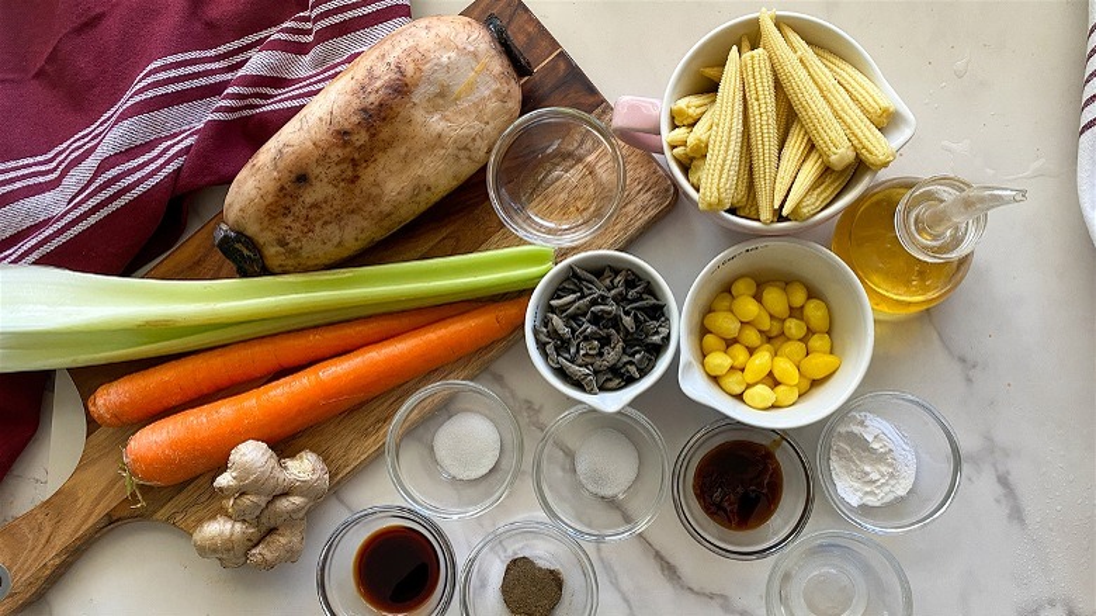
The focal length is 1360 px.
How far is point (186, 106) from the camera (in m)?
0.71
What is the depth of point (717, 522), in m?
0.69
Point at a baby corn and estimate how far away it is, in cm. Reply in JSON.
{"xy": [762, 127], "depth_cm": 61.7}
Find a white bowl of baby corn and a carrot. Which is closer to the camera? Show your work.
White bowl of baby corn: at (831, 177), depth ≈ 62.2 cm
Carrot: at (308, 394), depth ≈ 68.6 cm
Comparison: 62.2 < 68.6
Closer: white bowl of baby corn
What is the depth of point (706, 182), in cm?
61.3
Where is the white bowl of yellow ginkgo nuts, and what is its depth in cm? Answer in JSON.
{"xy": [774, 334], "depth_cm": 66.7}
